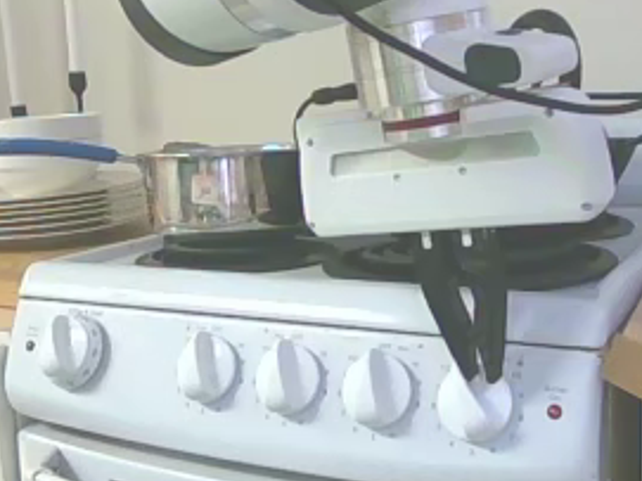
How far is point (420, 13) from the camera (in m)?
0.52
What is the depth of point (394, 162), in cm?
57.6
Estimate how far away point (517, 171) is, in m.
0.53
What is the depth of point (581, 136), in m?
0.50
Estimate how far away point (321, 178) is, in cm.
60.8
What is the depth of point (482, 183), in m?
0.54
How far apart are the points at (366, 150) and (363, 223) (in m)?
0.05
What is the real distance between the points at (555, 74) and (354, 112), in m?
0.14
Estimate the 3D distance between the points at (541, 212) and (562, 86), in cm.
7.0
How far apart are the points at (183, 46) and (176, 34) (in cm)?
1.1
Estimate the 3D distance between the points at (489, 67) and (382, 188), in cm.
11.1
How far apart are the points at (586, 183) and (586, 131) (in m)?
0.03
